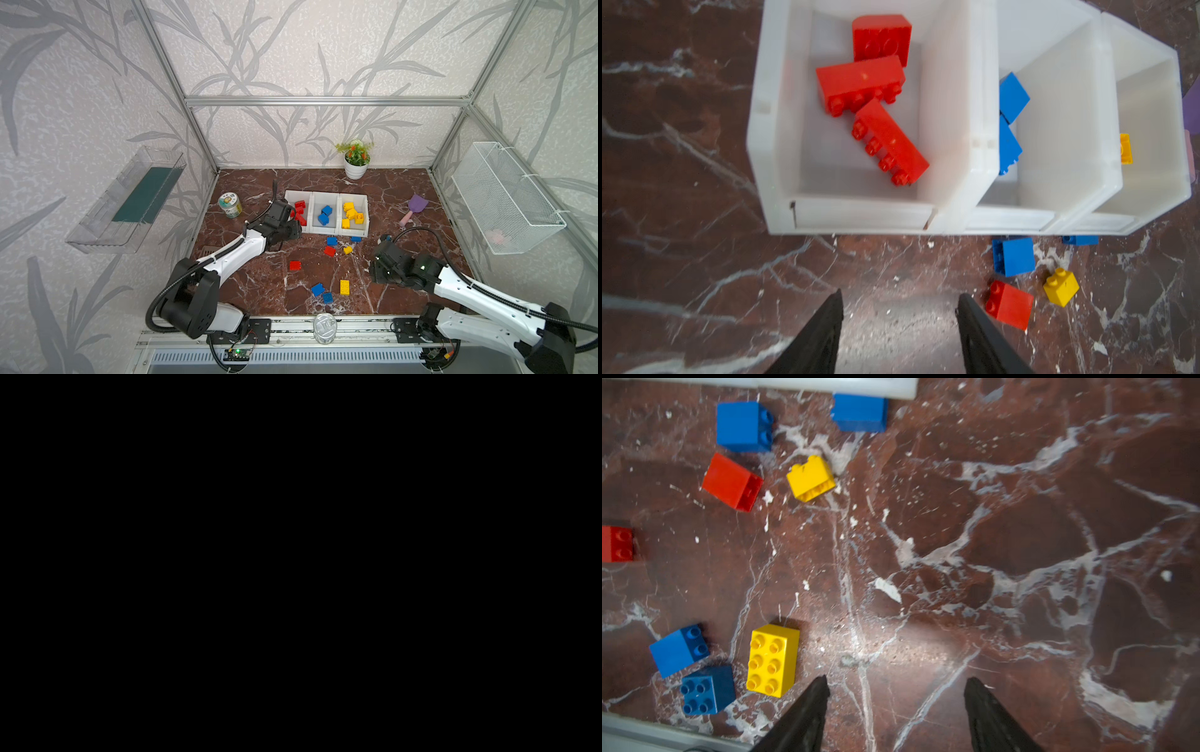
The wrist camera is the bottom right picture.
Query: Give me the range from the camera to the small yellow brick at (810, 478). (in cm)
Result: 16.8cm
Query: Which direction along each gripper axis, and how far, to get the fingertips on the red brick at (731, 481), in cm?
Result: 13.4cm left, 6.7cm up, 12.8cm forward
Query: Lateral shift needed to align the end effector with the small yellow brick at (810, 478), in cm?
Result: 6.4cm left
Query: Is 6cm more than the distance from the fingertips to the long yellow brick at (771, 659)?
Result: No
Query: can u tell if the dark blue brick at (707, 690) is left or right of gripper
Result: Left
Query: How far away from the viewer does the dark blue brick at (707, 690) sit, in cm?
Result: 18.3cm
